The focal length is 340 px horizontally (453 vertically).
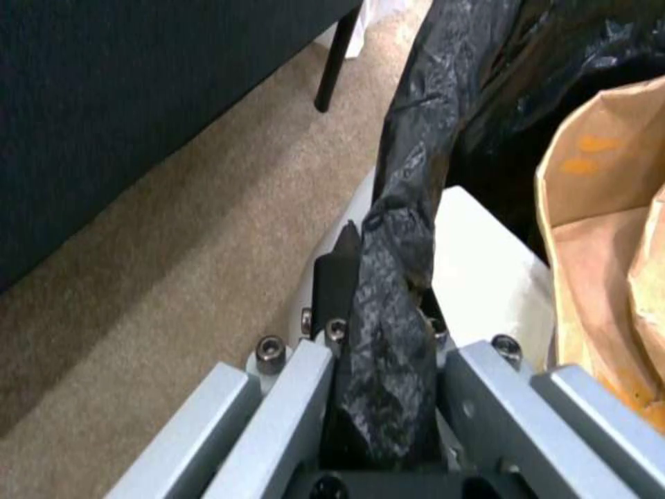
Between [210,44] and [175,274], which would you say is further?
[175,274]

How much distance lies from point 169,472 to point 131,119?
0.655 feet

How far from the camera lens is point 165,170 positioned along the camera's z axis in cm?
45.2

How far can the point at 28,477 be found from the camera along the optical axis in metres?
0.31

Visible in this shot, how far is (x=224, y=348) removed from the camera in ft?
1.32

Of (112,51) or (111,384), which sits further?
(111,384)

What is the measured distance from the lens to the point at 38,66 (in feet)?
0.49

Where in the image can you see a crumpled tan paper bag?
[603, 228]

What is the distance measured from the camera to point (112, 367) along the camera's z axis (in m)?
0.36

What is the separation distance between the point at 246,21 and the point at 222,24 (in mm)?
24

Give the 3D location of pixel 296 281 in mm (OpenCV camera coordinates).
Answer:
(-47, 37, 461)

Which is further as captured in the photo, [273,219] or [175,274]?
[273,219]

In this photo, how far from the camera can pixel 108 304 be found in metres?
0.38

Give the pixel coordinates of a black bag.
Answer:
[429,103]

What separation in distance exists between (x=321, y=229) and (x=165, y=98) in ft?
0.98

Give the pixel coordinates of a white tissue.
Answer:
(485,276)

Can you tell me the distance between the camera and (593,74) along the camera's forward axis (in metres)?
0.16

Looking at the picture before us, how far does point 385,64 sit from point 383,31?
69 millimetres

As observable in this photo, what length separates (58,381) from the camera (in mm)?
343

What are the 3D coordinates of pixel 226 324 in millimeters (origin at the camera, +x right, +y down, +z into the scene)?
(-127, 72, 414)
